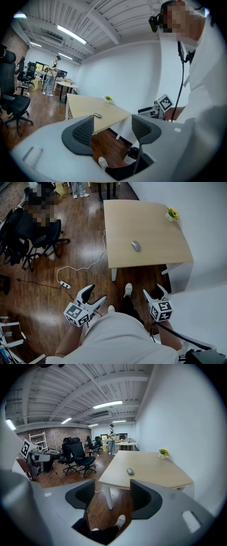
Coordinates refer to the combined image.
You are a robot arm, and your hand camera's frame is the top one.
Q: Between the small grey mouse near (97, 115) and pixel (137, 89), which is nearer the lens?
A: Closer: the small grey mouse near (97, 115)
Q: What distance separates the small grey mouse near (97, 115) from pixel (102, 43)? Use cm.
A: ~310.0 cm
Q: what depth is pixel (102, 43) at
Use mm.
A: It's roughly 2136 mm from the lens.
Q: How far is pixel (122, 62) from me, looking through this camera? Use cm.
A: Close to 149.3 cm.
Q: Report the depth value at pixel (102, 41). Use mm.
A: The depth is 2009 mm.
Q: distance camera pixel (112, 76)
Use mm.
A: 1607 mm.
